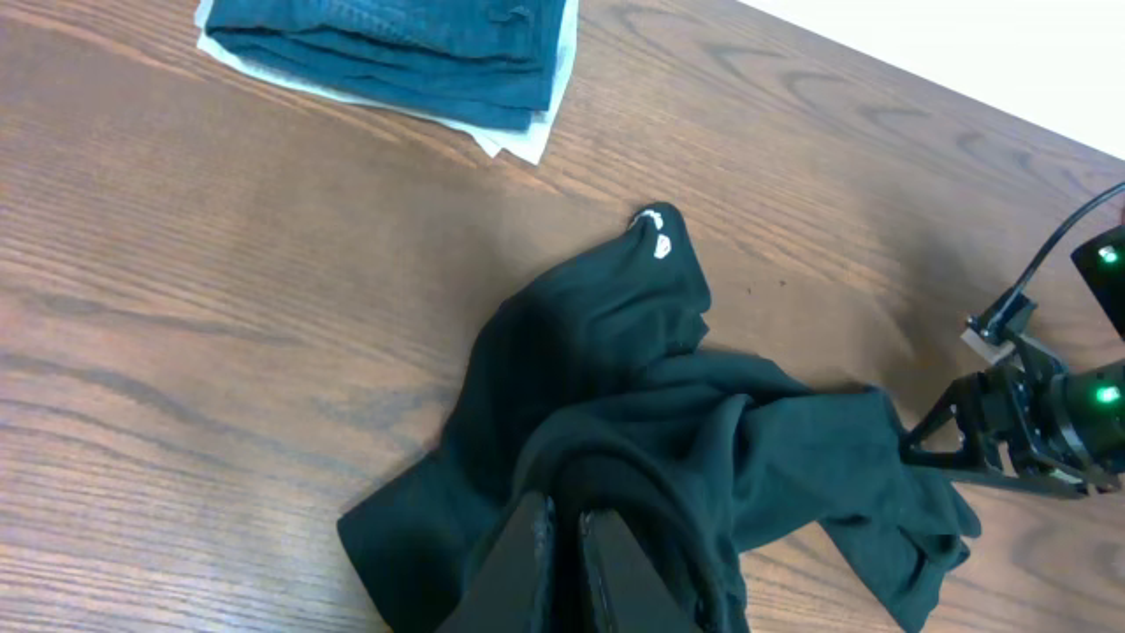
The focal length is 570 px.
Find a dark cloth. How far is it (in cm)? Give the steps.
Position in the image: (450, 58)
Opposite edges: (262, 65), (554, 65)
Span in the image = 554 - 262 = 292 px
True span ≈ 21.8 cm
Depth = focal length * true span / span in the image = 570 * 21.8 / 292 = 42.6 cm
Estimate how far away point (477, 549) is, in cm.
34.6
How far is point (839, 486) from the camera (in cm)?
42.1
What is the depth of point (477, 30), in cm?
43.8
